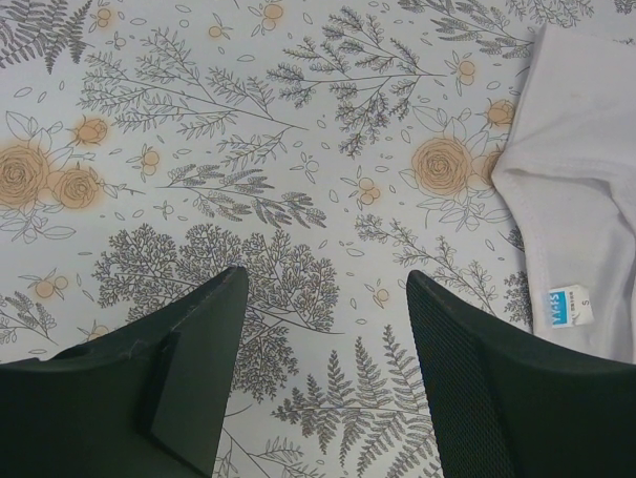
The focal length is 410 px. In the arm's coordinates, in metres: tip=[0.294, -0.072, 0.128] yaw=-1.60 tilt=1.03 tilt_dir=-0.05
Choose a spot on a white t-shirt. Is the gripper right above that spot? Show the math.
White t-shirt: pixel (581, 175)
Going straight down, the gripper lands at: (317, 285)
Error right in the image ≈ 0.174 m
Error up in the image ≈ 0.073 m
Image right, in the arm's axes = (cos(yaw), sin(yaw)) = (cos(-1.60), sin(-1.60)) = (-0.029, -1.000)
Image up, in the arm's axes = (-sin(yaw), cos(yaw)) = (1.000, -0.029)
Move = error right × image right + error up × image up = 0.174 × (-0.029, -1.000) + 0.073 × (1.000, -0.029) = (0.068, -0.176) m
Target = tip + move = (0.294, -0.072) + (0.068, -0.176) = (0.362, -0.248) m
Length of the move = √(0.068² + (-0.176)²) = 0.189 m
Lined up (within 0.02 m)? 0.189 ≥ 0.02, so no
